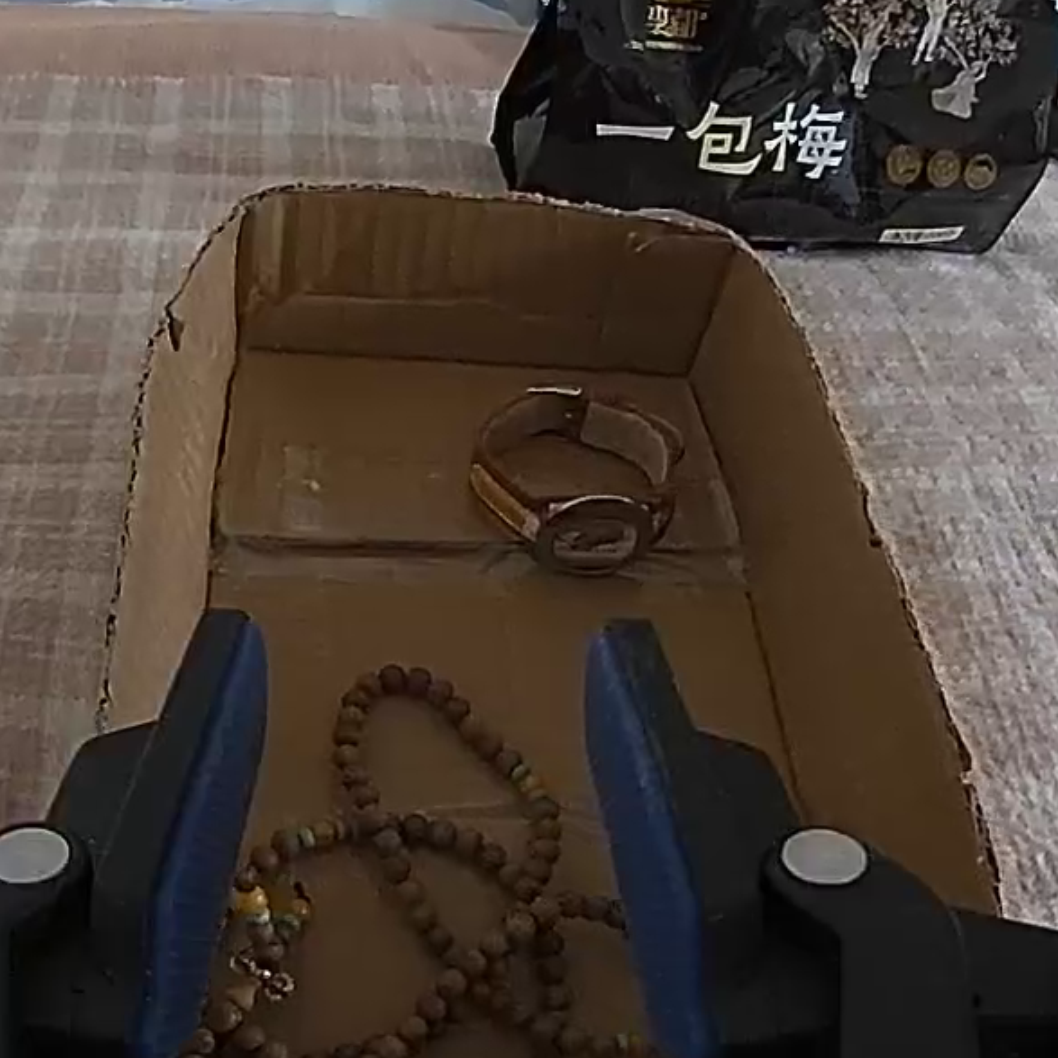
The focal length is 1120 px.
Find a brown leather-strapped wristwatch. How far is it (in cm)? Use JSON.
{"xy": [577, 532], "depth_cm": 29.9}
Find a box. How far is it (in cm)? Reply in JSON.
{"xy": [337, 345], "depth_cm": 36.1}
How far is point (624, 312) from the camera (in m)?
0.358
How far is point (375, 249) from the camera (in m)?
0.344
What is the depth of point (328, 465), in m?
0.327
